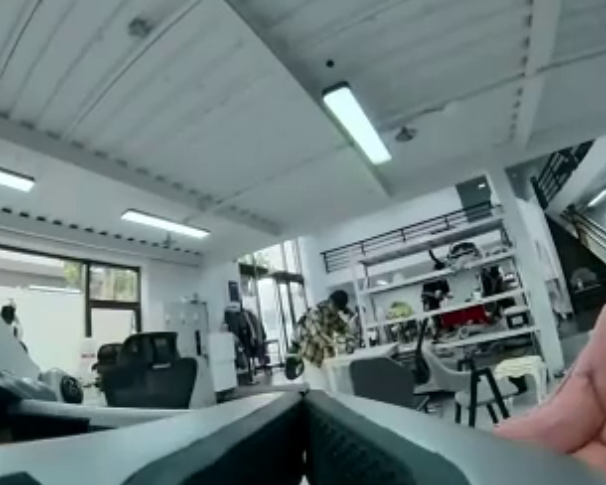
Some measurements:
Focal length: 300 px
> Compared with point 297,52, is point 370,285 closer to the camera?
No.
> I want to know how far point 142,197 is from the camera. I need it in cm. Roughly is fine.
335cm.
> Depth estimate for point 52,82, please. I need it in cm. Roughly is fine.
167cm.
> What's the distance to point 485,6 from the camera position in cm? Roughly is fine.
165cm.
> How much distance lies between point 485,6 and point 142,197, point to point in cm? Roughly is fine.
385cm.
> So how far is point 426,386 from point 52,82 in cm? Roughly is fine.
439cm.
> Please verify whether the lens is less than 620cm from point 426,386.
Yes.
